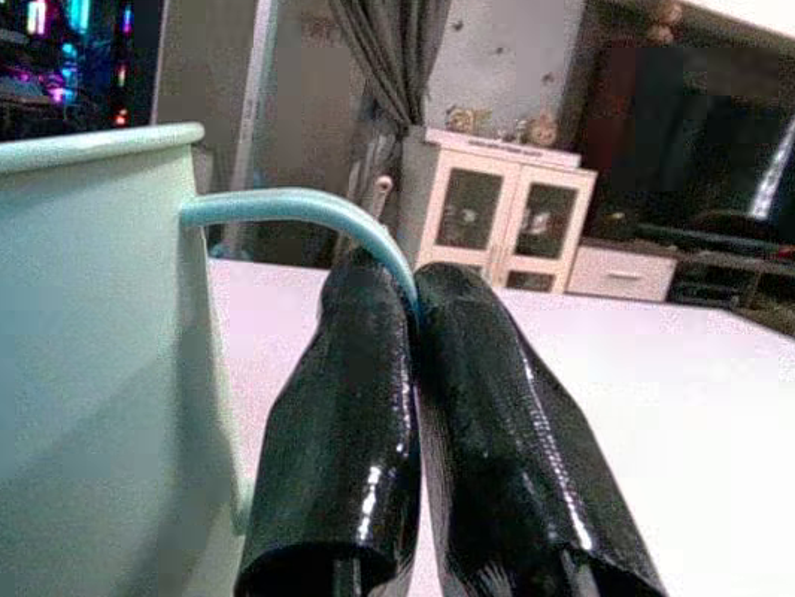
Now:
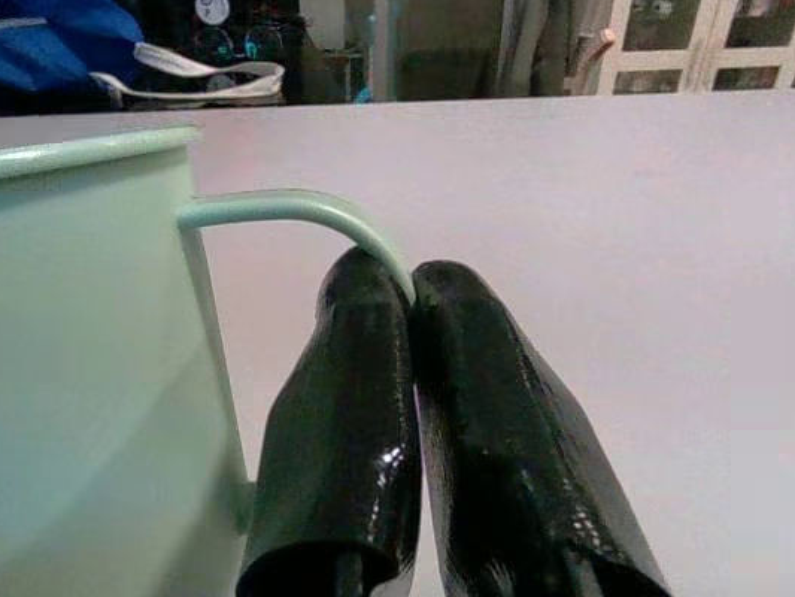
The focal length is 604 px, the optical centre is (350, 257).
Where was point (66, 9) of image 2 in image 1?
out of view
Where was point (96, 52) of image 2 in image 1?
out of view
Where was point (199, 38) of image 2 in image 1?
hidden
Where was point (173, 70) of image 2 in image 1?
hidden
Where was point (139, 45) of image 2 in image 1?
out of view
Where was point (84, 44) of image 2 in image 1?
out of view
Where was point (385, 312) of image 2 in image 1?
on the gripper
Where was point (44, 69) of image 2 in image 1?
out of view
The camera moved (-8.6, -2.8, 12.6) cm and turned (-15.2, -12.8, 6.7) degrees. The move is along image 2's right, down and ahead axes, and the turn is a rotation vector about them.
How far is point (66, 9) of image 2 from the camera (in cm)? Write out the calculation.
Same point in image 1: out of view, so can't triangulate
Depth by eye: about 58.4 cm
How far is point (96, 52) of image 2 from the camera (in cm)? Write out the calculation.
Same point in image 1: out of view, so can't triangulate
Depth by eye: about 60.8 cm
